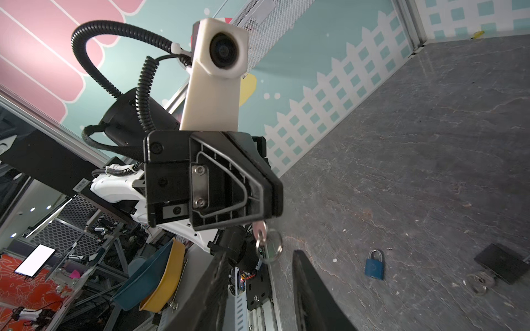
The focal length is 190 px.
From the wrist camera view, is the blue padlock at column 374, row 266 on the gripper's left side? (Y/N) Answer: N
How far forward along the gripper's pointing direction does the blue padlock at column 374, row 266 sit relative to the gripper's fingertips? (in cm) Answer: It's 13.5 centimetres.
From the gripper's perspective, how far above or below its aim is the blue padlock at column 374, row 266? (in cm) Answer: Approximately 19.9 centimetres down.
